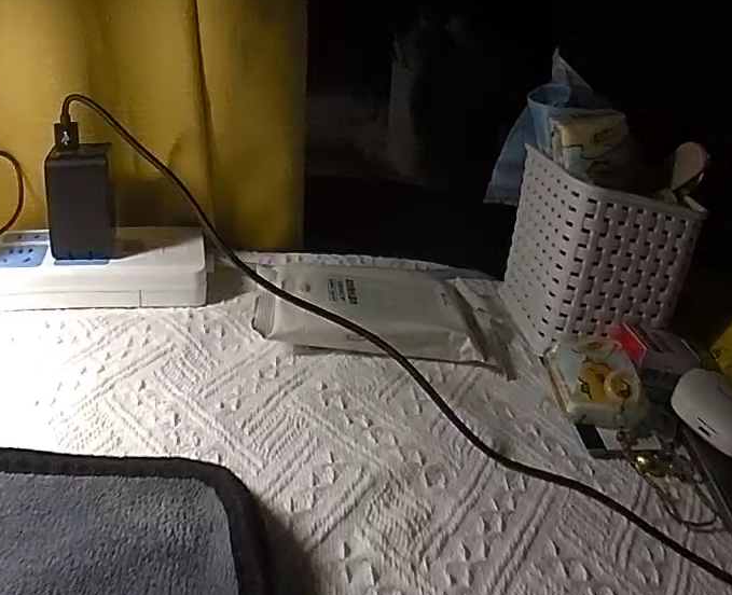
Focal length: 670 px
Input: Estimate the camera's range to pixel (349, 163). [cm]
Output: 46 cm
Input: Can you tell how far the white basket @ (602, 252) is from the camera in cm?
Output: 38 cm
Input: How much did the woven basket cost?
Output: I can't tell the basket's price from the photo.
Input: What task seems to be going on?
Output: No clear task is visible; the photo just shows household items resting on a cloth-covered surface.
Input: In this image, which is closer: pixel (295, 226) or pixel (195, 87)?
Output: Pixel (195, 87)
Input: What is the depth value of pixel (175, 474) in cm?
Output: 25 cm
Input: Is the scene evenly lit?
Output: No, the left side is bright while the background and right side are much darker.
